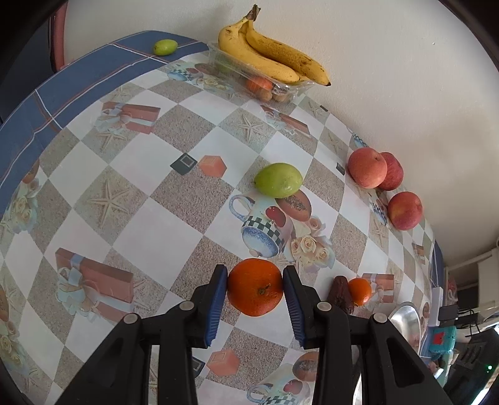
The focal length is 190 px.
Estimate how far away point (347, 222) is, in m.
0.25
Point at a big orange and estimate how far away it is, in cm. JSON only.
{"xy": [255, 280], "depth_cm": 10.9}
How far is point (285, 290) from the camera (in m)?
0.11
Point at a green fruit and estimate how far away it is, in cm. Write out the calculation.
Position in the image: (278, 180)
Endpoints: (270, 164), (286, 197)
Apparent size = √((286 − 270)² + (197 − 164)²) = 37 px
Physical size ≈ 4.0 cm
Depth = focal length × physical size ÷ apparent size = 190 × 4.0 ÷ 37 = 20.5 cm
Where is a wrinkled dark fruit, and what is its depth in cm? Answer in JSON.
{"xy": [338, 296], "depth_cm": 19.0}
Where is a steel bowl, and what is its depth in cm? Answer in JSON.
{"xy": [404, 316], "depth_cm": 23.9}
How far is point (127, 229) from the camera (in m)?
0.15
